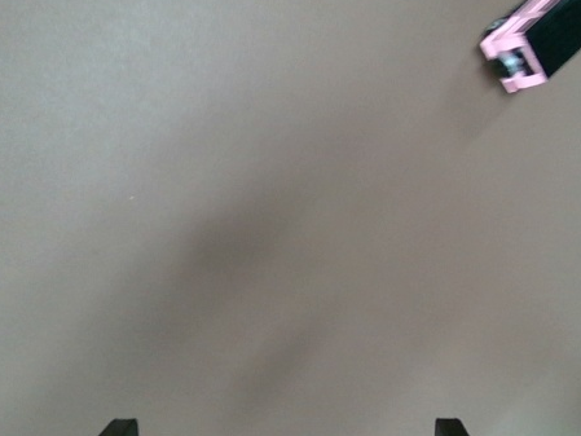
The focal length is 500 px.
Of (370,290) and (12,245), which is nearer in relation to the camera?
(12,245)

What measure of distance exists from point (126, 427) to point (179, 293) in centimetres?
23.3

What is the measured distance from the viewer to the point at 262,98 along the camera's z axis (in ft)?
1.189

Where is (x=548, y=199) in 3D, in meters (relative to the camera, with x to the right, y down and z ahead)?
(0.226, -0.016, 0.427)

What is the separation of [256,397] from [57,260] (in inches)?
7.18

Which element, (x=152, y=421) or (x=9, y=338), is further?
(x=152, y=421)

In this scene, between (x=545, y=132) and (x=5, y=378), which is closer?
(x=5, y=378)

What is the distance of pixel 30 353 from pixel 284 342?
0.597 feet

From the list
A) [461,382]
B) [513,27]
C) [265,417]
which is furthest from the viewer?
[461,382]

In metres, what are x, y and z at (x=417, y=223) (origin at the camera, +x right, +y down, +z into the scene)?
(0.104, 0.004, 0.406)

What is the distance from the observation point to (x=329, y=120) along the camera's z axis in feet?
1.231

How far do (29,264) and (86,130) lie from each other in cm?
9.9

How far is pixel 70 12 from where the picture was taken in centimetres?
32.8

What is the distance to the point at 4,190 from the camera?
1.104 ft

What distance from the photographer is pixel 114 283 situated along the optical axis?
36.2 centimetres

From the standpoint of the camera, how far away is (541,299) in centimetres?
44.0

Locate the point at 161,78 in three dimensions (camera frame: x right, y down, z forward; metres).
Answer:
(-0.086, -0.094, 0.346)

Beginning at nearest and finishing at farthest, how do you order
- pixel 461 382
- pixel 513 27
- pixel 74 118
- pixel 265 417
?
pixel 74 118, pixel 513 27, pixel 265 417, pixel 461 382

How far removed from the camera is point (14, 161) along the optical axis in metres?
0.335

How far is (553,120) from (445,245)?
0.462 ft

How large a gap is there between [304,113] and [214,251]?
0.398ft

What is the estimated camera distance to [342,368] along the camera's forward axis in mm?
412

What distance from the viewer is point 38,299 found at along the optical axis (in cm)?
35.2
